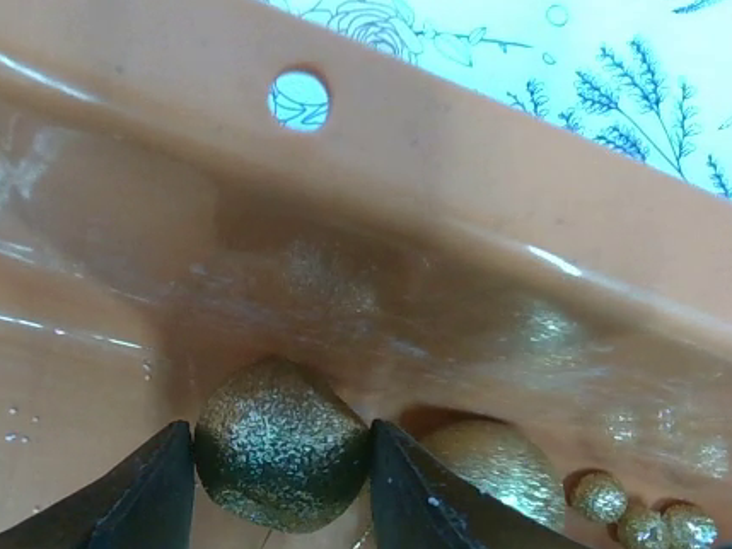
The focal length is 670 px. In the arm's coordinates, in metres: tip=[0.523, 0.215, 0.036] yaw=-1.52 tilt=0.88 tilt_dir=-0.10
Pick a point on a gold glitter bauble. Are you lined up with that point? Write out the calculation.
Gold glitter bauble: pixel (280, 445)
Where the gripper would land if it went straight down: (276, 442)
Gap right in the picture: about -0.002 m
Gap up in the picture: about 0.002 m
Picture right, in the arm's axes = (cos(yaw), sin(yaw)) = (cos(-1.52), sin(-1.52)) = (0.051, -0.999)
Picture up, in the arm's axes = (-sin(yaw), cos(yaw)) = (0.999, 0.051)
Move = gap right * picture right + gap up * picture up = -0.002 * (0.051, -0.999) + 0.002 * (0.999, 0.051) = (0.002, 0.002) m
Goal = tip + move = (0.523, 0.215) + (0.002, 0.002) = (0.525, 0.217) m
Length of the move = sqrt(0.002^2 + 0.002^2) = 0.003 m
Lined up (within 0.02 m)? 0.003 < 0.02, so yes
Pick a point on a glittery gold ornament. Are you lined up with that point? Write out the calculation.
Glittery gold ornament: pixel (598, 496)
Where the gripper would land if it went straight down: (276, 442)
Gap right in the picture: about 0.086 m
Gap up in the picture: about -0.018 m
Picture right, in the arm's axes = (cos(yaw), sin(yaw)) = (cos(-1.52), sin(-1.52)) = (0.051, -0.999)
Picture up, in the arm's axes = (-sin(yaw), cos(yaw)) = (0.999, 0.051)
Move = gap right * picture right + gap up * picture up = 0.086 * (0.051, -0.999) + (-0.018) * (0.999, 0.051) = (-0.014, -0.087) m
Goal = tip + move = (0.523, 0.215) + (-0.014, -0.087) = (0.509, 0.128) m
Length of the move = sqrt((-0.014)^2 + (-0.087)^2) = 0.088 m
Lined up (within 0.02 m)? 0.088 >= 0.02, so no
